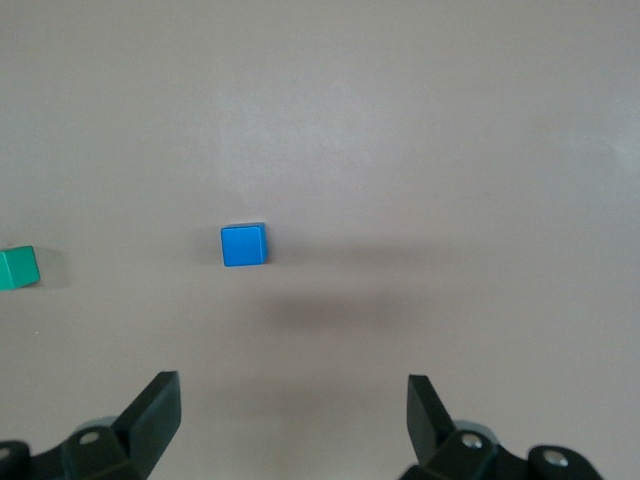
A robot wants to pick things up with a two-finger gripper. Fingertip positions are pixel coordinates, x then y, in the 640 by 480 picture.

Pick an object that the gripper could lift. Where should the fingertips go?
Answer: [[219, 245], [273, 240]]

